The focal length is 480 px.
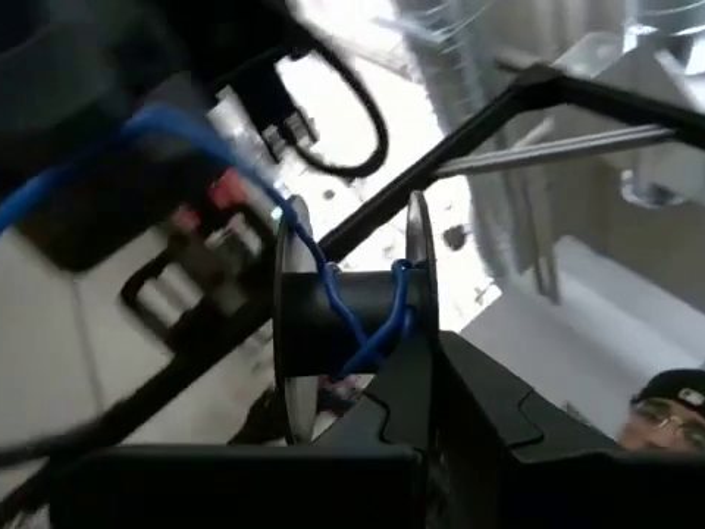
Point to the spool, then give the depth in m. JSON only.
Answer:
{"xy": [351, 331], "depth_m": 0.113}

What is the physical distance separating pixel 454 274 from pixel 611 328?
1.343 meters

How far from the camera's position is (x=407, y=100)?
3627 mm

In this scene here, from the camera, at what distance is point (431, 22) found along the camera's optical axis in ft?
8.425

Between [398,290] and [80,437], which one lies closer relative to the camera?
[398,290]

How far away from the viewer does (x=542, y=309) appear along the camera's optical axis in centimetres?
354.2

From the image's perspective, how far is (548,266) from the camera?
3400 mm

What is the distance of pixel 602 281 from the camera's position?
3.413 metres

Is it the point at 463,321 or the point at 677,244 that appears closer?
the point at 677,244

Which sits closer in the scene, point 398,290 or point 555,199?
point 398,290

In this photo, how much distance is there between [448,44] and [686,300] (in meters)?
2.256

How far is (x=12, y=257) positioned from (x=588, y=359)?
3.738m

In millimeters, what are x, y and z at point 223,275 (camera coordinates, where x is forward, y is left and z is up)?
(199, 52, -5)

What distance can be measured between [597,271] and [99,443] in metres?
3.593

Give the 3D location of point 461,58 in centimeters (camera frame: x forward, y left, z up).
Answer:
(273.9, -64.1, 120.3)

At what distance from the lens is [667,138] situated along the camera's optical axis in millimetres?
552

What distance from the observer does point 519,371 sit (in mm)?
3349

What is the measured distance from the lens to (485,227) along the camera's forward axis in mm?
3692
